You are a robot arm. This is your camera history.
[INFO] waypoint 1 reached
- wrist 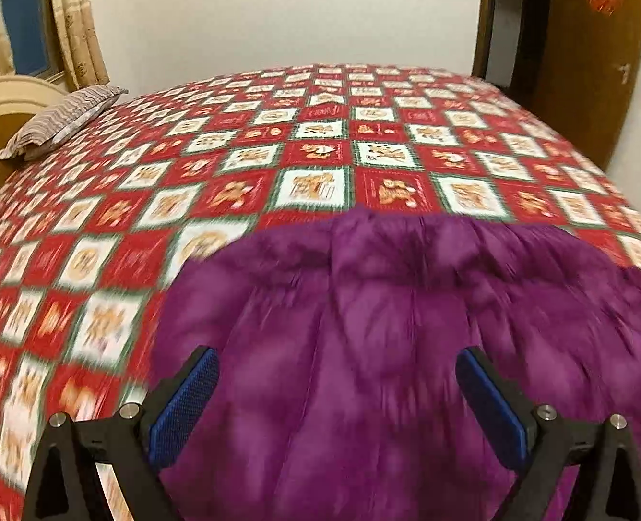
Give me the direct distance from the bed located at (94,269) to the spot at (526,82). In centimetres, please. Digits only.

413.9

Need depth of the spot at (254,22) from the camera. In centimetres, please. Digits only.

135.8

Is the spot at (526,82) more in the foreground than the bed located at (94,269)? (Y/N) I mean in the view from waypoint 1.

N

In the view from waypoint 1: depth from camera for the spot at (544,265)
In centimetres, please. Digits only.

21.0

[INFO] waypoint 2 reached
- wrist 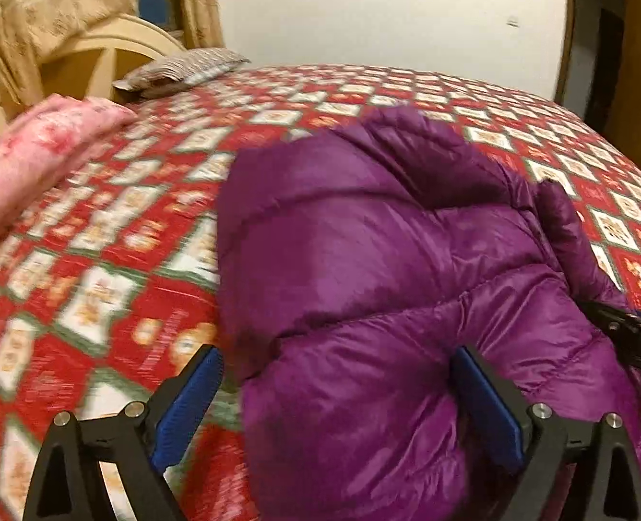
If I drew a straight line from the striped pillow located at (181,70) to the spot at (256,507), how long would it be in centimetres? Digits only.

128.5

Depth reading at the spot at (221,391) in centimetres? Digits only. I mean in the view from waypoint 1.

15.8

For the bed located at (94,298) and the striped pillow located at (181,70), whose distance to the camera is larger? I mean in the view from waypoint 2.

striped pillow

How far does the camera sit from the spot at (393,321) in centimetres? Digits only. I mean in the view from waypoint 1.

19.1

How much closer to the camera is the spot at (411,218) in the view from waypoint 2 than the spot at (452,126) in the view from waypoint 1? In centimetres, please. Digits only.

34.2

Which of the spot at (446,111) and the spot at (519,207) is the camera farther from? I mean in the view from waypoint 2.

spot at (446,111)

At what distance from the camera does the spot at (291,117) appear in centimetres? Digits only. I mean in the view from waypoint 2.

49.5

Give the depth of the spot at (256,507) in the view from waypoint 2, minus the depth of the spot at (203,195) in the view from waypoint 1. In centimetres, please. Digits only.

-23.7

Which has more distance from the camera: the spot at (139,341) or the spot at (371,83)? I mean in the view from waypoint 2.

spot at (371,83)

